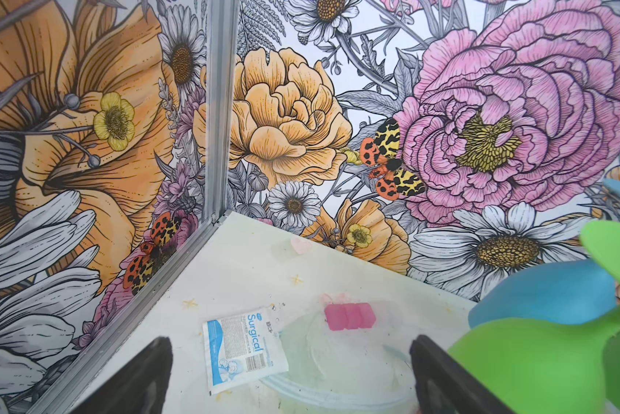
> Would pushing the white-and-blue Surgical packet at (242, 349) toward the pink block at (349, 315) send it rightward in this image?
yes
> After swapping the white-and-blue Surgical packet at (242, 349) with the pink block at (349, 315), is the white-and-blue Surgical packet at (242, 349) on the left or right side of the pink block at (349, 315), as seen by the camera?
right
